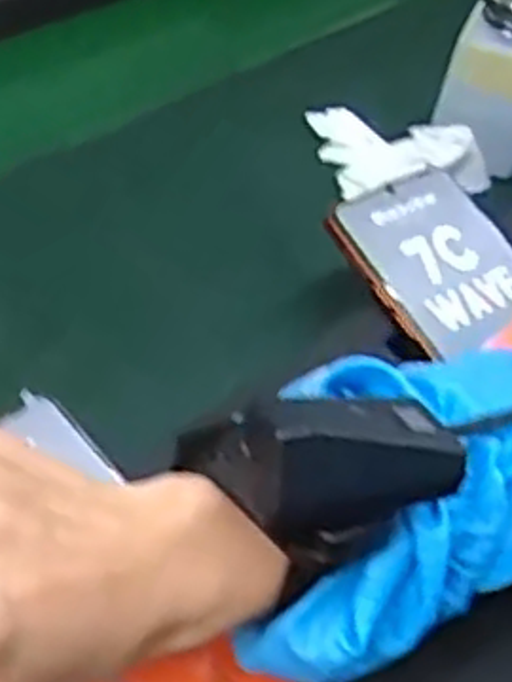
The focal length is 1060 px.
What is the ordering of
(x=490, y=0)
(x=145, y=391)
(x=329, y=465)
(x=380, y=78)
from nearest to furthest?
(x=329, y=465) → (x=145, y=391) → (x=490, y=0) → (x=380, y=78)

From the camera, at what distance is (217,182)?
0.552 meters

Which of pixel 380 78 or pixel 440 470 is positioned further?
pixel 380 78

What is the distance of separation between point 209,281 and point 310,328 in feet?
0.177

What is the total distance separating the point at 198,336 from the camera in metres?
0.486

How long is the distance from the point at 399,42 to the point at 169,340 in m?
0.299

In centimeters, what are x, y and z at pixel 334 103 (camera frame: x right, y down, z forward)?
(4.6, -14.0, 61.9)

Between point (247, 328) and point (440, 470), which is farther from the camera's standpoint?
point (247, 328)

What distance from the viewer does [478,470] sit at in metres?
0.353

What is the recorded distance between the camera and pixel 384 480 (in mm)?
312

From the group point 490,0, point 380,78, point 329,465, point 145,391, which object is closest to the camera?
point 329,465

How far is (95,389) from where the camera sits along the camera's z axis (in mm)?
471

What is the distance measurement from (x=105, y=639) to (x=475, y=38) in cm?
37.7

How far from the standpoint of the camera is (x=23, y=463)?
1.026 ft

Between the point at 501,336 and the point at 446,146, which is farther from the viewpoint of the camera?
the point at 446,146

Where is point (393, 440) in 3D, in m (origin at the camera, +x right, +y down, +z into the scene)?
(0.039, 0.028, 0.312)

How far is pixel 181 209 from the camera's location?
532 millimetres

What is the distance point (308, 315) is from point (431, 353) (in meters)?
0.065

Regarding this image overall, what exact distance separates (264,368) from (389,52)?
27.9cm

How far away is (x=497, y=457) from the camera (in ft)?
1.161

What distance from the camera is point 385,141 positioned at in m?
0.598

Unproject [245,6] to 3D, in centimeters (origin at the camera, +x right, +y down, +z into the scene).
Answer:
(-0.7, -22.7, 70.7)

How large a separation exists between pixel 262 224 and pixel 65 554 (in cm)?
28.2
